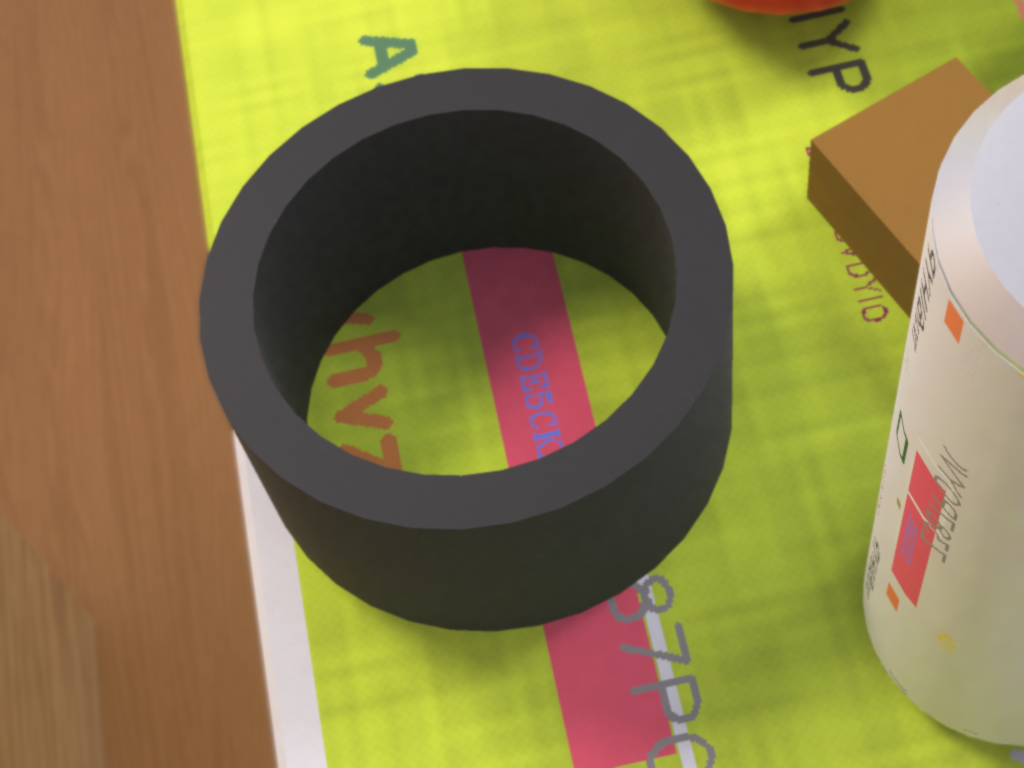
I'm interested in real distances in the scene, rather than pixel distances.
pixel (596,587) distance from pixel (394,281) = 3.4 inches
pixel (55,18) distance from pixel (254,376) = 49.5 inches
pixel (143,145) distance from pixel (278,346) = 44.0 inches
pixel (278,346) z distance from camera = 13.4 inches
pixel (55,18) depth = 58.5 inches
lens-to-pixel (143,145) distance = 55.7 inches
